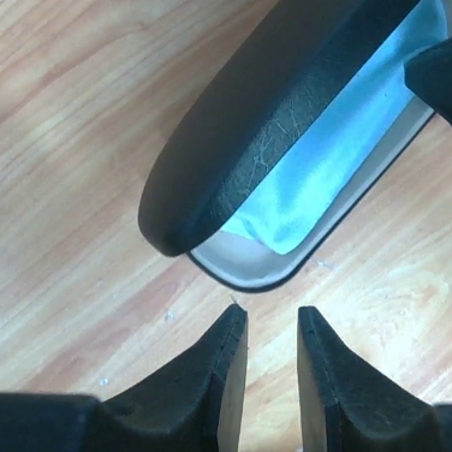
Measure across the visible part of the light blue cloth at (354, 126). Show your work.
True size ≈ 11.7 cm
Opposite edges: (257, 240), (445, 21)
Size in pixels = sqrt((445 - 257)^2 + (240 - 21)^2) = 289 px
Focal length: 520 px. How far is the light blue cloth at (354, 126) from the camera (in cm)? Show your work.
Depth = focal length * true size / size in pixels = 520 * 11.7 / 289 = 21.1 cm
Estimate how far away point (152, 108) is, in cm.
19.2
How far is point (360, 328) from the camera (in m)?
0.260
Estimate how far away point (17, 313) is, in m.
0.197
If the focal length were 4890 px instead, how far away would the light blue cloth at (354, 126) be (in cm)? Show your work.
Depth = focal length * true size / size in pixels = 4890 * 11.7 / 289 = 198.0 cm
